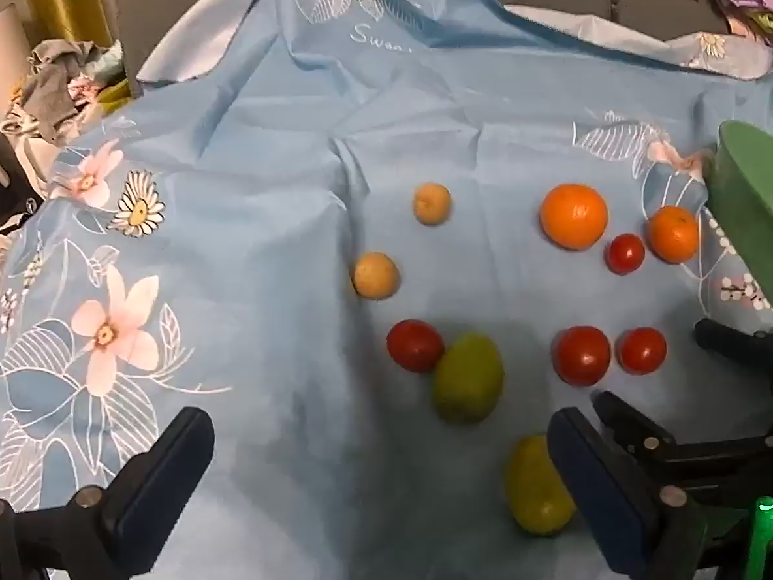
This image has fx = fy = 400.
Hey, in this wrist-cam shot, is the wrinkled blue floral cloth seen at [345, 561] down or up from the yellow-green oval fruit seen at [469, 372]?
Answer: down
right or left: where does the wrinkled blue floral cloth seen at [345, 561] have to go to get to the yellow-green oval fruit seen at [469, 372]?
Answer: right
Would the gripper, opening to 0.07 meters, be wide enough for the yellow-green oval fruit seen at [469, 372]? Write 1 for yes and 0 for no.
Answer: 1
